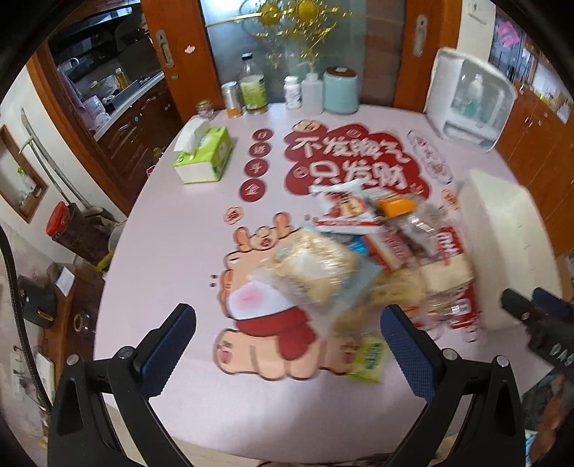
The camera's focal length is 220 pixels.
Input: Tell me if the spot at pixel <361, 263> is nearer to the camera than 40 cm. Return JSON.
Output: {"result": true}
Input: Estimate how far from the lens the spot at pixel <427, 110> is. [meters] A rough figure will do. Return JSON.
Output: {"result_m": 0.52}
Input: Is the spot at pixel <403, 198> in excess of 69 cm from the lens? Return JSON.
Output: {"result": false}
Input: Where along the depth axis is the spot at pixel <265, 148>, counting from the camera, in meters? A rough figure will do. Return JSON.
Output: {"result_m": 0.50}
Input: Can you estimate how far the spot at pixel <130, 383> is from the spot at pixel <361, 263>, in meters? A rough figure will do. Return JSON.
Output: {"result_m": 0.30}
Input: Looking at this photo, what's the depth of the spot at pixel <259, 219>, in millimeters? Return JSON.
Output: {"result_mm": 397}
